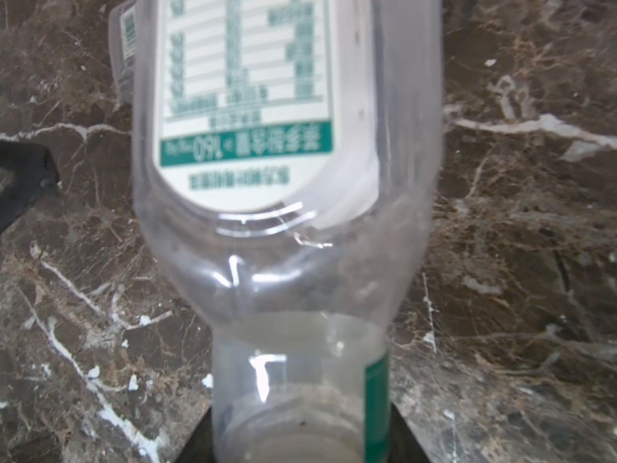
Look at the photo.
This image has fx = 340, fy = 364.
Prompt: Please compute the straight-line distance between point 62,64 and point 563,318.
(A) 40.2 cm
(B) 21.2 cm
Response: A

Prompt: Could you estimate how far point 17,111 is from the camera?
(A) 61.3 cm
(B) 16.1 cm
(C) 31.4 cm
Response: C

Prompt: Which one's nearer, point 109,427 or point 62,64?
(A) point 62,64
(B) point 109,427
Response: B

